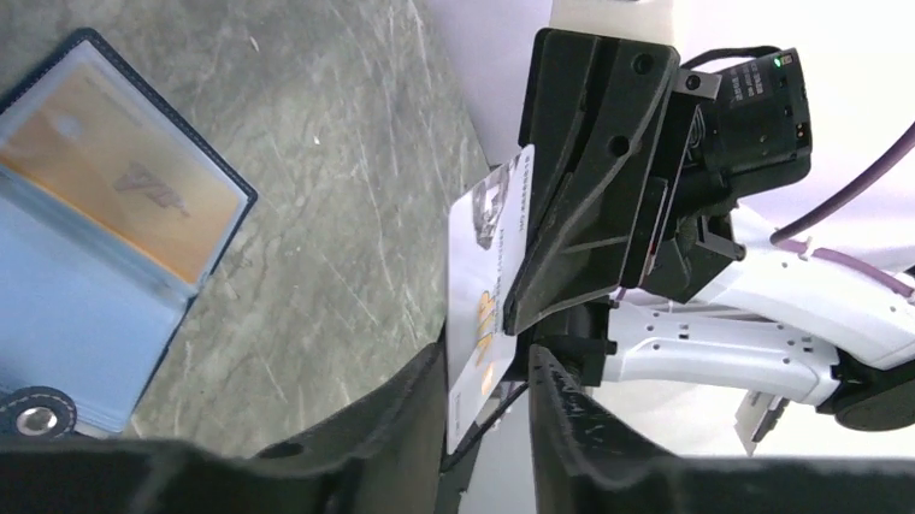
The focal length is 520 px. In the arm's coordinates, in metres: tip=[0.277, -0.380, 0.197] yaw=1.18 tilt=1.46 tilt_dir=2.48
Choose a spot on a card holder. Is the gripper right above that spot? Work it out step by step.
Card holder: pixel (84, 306)
Going straight down, the gripper lands at: (468, 355)
Gap right in the image ≈ -0.021 m
Gap up in the image ≈ 0.029 m
Image right, in the arm's axes = (cos(yaw), sin(yaw)) = (cos(1.18), sin(1.18)) = (0.381, 0.925)
Image up, in the arm's axes = (-sin(yaw), cos(yaw)) = (-0.925, 0.381)
Move = gap right × image right + gap up × image up = -0.021 × (0.381, 0.925) + 0.029 × (-0.925, 0.381) = (-0.035, -0.008) m
Target = tip + move = (0.277, -0.380) + (-0.035, -0.008) = (0.242, -0.388) m
Length of the move = √((-0.035)² + (-0.008)²) = 0.036 m
Lined up (within 0.02 m)? 0.036 ≥ 0.02, so no
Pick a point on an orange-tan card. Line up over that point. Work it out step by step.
Orange-tan card: pixel (119, 181)
Going straight down, the gripper lands at: (468, 355)
Gap right in the image ≈ -0.026 m
Gap up in the image ≈ 0.083 m
Image right, in the arm's axes = (cos(yaw), sin(yaw)) = (cos(1.18), sin(1.18)) = (0.381, 0.925)
Image up, in the arm's axes = (-sin(yaw), cos(yaw)) = (-0.925, 0.381)
Move = gap right × image right + gap up × image up = -0.026 × (0.381, 0.925) + 0.083 × (-0.925, 0.381) = (-0.087, 0.008) m
Target = tip + move = (0.277, -0.380) + (-0.087, 0.008) = (0.190, -0.372) m
Length of the move = √((-0.087)² + 0.008²) = 0.087 m
Lined up already (within 0.02 m)? 0.087 ≥ 0.02, so no
